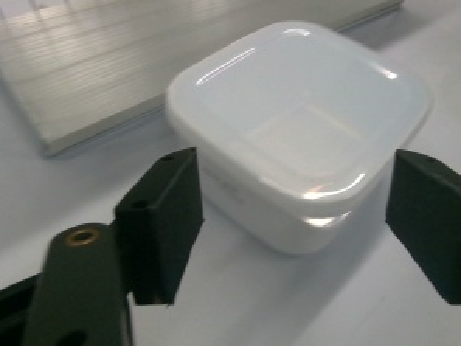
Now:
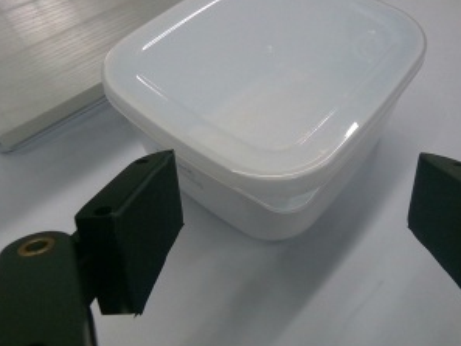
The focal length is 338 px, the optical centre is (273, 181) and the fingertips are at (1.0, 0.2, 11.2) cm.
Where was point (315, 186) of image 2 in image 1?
[342, 212]
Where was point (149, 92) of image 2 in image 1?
[206, 112]
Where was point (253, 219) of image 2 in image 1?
[280, 233]
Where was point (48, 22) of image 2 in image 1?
[89, 43]
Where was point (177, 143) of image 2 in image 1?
[220, 155]
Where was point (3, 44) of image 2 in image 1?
[48, 59]
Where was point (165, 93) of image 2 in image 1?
[219, 115]
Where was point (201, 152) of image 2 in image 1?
[238, 164]
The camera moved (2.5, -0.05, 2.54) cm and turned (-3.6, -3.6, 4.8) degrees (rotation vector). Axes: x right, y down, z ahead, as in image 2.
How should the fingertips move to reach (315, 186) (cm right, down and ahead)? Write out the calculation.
In image 1: (342, 212)
Lens distortion: small
With the camera's turn undone = (342, 212) rotated by (3.6, 3.6, -4.8) degrees = (366, 184)
Parallax in x = 366 - 315 = 51 px
Pixels from centre = 366 - 273 = 93 px
Depth = (focal length * move right - pixels from centre * move ahead) / parallax = (338 * 2.5 - 93 * 2.54) / 51 = (845 - 236.22) / 51 = 608.78 / 51 = 11.9 cm
Right of the camera = (x - centre x) * depth / focal length = (315 - 273) * 11.9 / 338 = 1.5 cm
Down from the camera = (y - centre y) * depth / focal length = (186 - 181) * 11.9 / 338 = 0.2 cm
Offset = (right, down, depth) - fingertips = (1.5, 0.2, 11.9) - (1.0, 0.2, 11.2) = (0.5, 0.0, 0.7) cm
Between the fingers? maybe
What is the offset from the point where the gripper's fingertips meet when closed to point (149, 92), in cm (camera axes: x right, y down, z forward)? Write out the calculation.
In image 1: (206, 112)
Lens distortion: small
With the camera's turn undone = (206, 112) rotated by (3.6, 3.6, -4.8) degrees = (221, 95)
Parallax in x = 221 - 149 = 72 px
Pixels from centre = 221 - 273 = -52 px
Depth = (focal length * move right - pixels from centre * move ahead) / parallax = (338 * 2.5 - (-52) * 2.54) / 72 = (845 - (-132.08)) / 72 = 977.08 / 72 = 13.6 cm
Right of the camera = (x - centre x) * depth / focal length = (149 - 273) * 13.6 / 338 = -5.0 cm
Down from the camera = (y - centre y) * depth / focal length = (92 - 181) * 13.6 / 338 = -3.6 cm
Offset = (right, down, depth) - fingertips = (-5.0, -3.6, 13.6) - (1.0, 0.2, 11.2) = (-6.0, -3.8, 2.4) cm
Between the fingers? no
